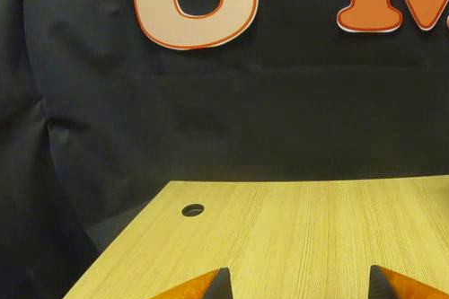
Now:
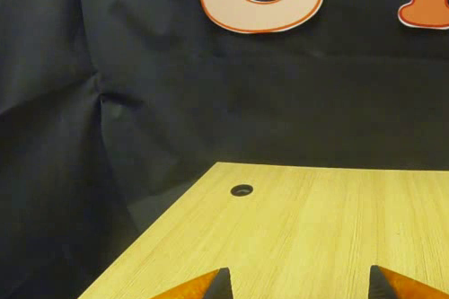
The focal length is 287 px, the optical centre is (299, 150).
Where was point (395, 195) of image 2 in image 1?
[348, 207]
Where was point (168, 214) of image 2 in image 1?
[121, 237]
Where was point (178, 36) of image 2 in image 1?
[119, 56]
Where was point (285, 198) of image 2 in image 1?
[235, 216]
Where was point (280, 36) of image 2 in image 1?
[217, 50]
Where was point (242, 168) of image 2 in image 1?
[194, 187]
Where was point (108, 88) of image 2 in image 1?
[53, 113]
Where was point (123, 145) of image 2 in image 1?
[74, 169]
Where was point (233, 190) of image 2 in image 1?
[184, 210]
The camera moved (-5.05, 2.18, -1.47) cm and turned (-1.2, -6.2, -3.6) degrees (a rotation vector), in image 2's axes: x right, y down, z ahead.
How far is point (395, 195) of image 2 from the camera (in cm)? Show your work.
Match in image 1: (348, 207)
Lens distortion: too large to triangulate
Estimated depth ≈ 59.2 cm
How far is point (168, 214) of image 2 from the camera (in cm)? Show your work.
Match in image 1: (121, 237)
Lens distortion: too large to triangulate
Estimated depth ≈ 56.5 cm
